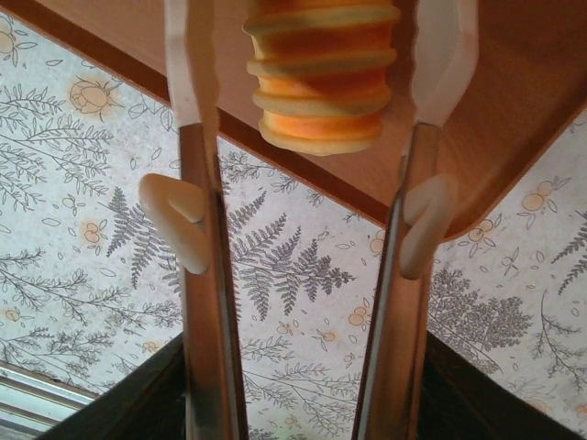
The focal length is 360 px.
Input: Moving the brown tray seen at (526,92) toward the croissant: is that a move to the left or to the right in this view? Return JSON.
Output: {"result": "left"}
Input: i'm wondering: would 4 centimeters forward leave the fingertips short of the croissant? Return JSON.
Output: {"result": true}
